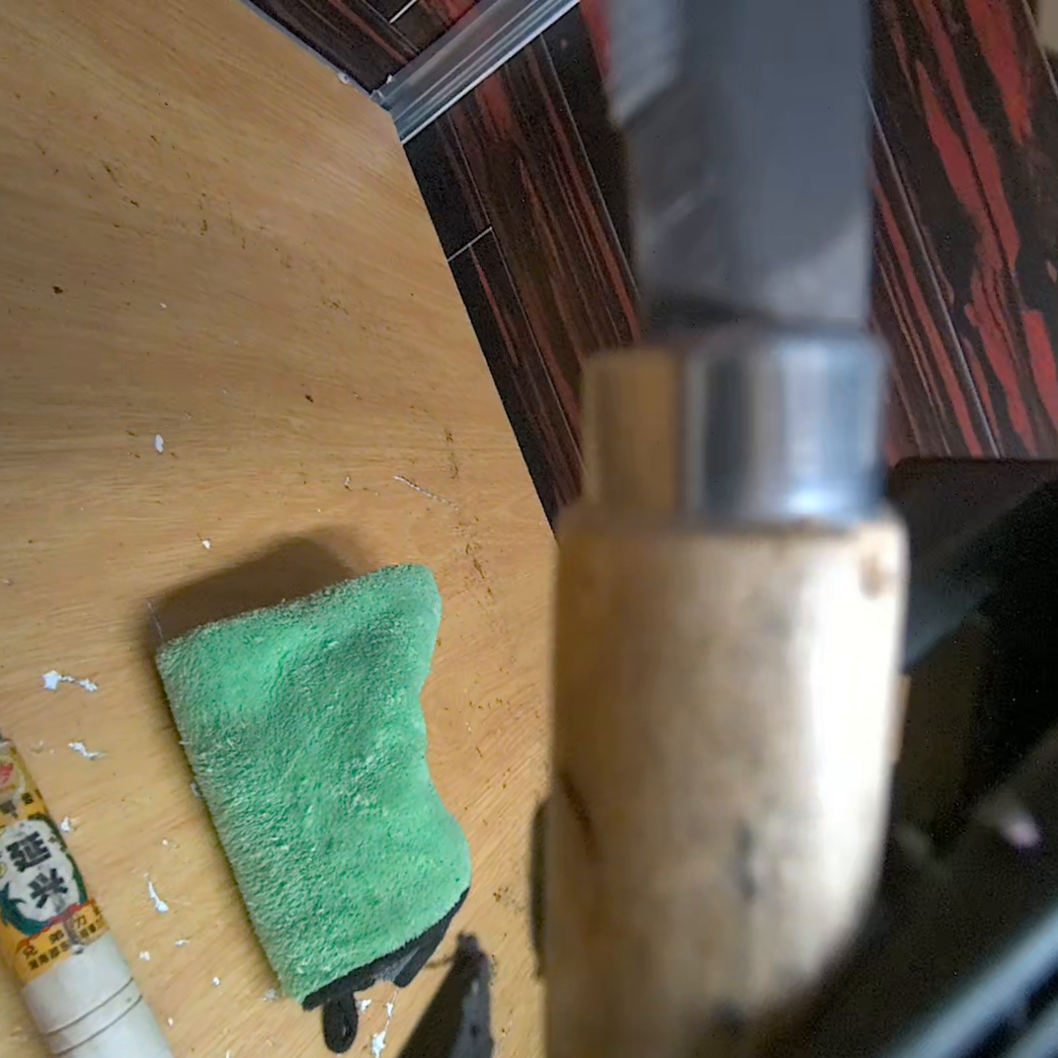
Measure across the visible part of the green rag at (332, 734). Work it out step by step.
Actual size ≈ 13.6 cm
Opposite edges: (289, 602), (403, 945)
Apparent size = √((403 - 289)² + (945 - 602)²) = 361 px
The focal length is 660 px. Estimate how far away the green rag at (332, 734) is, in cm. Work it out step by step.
Depth = focal length · actual size / apparent size = 660 · 13.6 / 361 = 24.9 cm
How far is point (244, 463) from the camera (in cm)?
33.0
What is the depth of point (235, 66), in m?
0.424
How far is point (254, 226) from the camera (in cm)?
39.0
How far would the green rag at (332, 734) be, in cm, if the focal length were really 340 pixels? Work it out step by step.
Depth = focal length · actual size / apparent size = 340 · 13.6 / 361 = 12.8 cm
